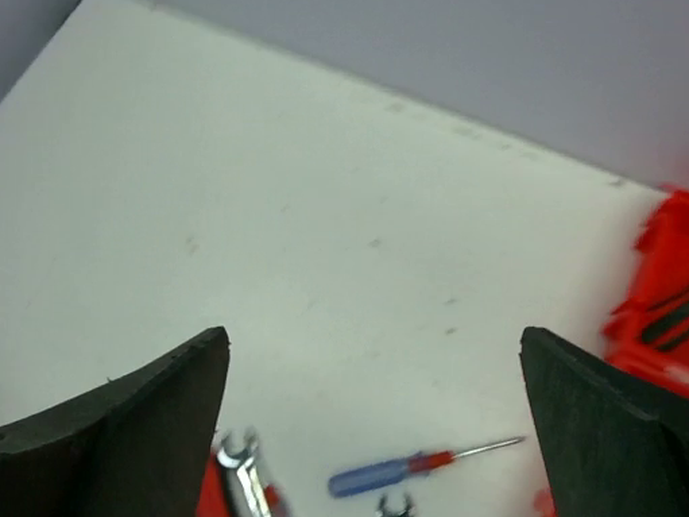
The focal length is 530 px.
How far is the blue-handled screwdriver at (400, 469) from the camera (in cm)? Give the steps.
Physical size ≈ 16.2 cm
Edges: (328, 488), (525, 437)
Size in the image = √((525 - 328)² + (488 - 437)²) = 203 px
Distance from the camera = focal length × physical size / size in the image = 530 × 16.2 / 203 = 42.3 cm
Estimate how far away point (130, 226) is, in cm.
50.4
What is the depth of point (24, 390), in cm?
46.4
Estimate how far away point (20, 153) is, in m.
0.536
